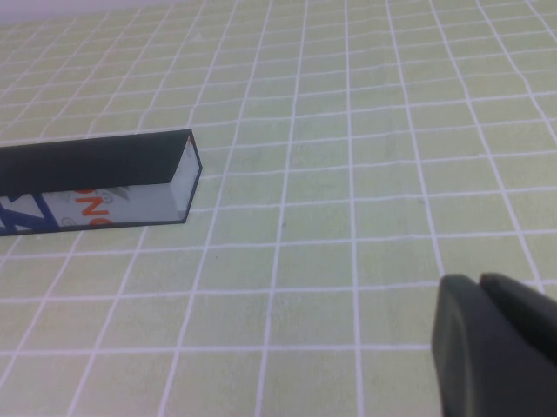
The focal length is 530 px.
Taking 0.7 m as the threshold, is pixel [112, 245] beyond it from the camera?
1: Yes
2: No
2
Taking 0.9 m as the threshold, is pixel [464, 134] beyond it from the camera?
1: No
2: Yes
1
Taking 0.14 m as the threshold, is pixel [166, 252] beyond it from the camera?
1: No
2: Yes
2
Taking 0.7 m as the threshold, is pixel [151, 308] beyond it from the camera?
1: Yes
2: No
2
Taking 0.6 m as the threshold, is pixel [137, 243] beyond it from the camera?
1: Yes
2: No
2
